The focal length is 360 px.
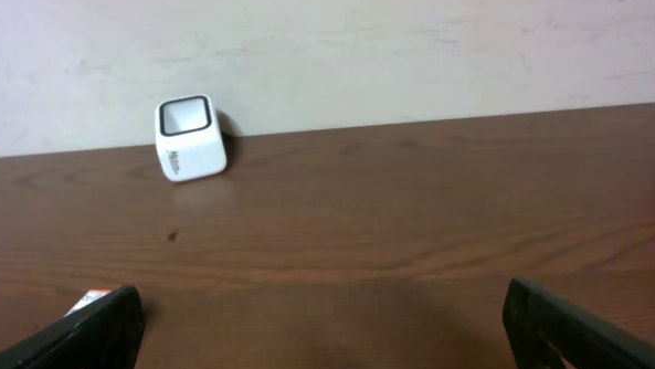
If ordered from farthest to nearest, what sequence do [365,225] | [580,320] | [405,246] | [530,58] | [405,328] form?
[530,58] > [365,225] > [405,246] > [405,328] > [580,320]

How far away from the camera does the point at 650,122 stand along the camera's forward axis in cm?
51.6

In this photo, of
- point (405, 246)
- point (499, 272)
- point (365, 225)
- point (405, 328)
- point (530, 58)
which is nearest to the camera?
point (405, 328)

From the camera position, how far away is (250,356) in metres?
0.262

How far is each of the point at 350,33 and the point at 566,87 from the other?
349mm

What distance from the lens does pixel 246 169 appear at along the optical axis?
51.1cm

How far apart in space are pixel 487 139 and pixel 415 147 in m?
0.103

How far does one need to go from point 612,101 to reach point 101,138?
863 millimetres

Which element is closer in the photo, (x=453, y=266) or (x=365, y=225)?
(x=453, y=266)

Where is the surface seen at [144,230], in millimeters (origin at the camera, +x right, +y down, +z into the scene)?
(-212, 53, 408)

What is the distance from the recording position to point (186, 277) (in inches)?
13.25

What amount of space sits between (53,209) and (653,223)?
687 mm

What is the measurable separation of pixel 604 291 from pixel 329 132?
41.3 centimetres

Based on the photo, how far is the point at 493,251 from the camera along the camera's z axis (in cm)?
33.0

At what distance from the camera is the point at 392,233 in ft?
1.193

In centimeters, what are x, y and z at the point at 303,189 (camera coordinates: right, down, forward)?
(-3.1, 0.6, 45.0)

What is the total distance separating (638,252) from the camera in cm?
31.3

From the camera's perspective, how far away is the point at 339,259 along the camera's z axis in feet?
1.114

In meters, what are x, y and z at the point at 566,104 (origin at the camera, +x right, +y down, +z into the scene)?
(0.382, -0.128, 0.580)

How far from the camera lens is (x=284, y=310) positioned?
293 millimetres

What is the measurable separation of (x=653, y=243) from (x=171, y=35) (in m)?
0.629

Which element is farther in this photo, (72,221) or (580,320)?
(72,221)

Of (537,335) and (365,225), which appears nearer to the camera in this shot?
(537,335)
